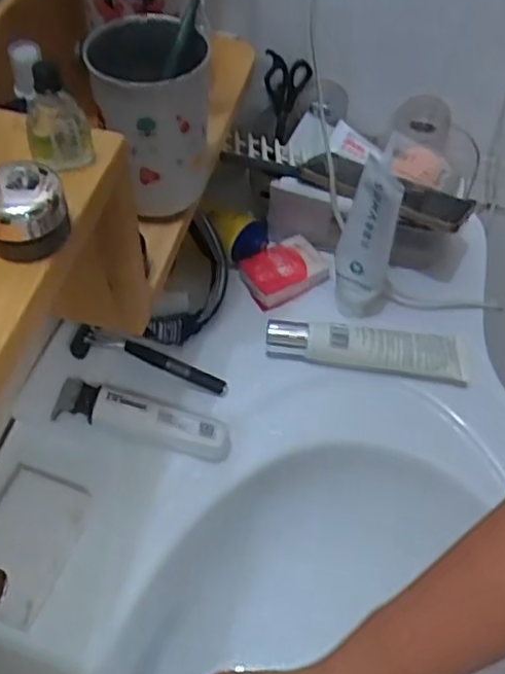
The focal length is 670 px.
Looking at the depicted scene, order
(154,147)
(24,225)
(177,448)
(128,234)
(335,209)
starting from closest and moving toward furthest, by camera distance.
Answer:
(24,225) → (128,234) → (154,147) → (177,448) → (335,209)

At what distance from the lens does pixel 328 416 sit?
60.3 centimetres

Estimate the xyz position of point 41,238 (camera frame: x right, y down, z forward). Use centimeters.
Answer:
(-8.4, -3.9, 26.0)

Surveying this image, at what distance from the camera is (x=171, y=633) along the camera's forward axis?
0.550 m

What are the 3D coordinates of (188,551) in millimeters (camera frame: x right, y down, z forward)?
(-53, 177, 563)

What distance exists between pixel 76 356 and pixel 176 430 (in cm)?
11.2

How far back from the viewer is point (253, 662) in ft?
1.850

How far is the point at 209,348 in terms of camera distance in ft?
2.029

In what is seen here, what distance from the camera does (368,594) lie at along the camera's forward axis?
58.3 cm

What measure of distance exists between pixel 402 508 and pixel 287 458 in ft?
0.351

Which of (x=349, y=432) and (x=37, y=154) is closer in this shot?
(x=37, y=154)

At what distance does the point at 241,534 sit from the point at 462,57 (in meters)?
0.666

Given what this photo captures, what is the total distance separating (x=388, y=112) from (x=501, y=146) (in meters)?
0.246

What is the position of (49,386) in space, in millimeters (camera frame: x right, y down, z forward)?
(-177, 43, 579)

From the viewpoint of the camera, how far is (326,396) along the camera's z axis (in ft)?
2.010

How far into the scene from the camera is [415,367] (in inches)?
24.12

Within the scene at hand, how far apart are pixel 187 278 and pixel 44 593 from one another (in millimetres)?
317

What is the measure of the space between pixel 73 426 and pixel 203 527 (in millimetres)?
138

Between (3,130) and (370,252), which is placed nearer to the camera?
(3,130)

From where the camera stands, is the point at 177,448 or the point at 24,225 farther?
the point at 177,448

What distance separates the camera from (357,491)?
58.6 cm

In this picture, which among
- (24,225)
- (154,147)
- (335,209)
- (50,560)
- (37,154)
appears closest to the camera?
(24,225)

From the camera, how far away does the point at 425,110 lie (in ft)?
2.202
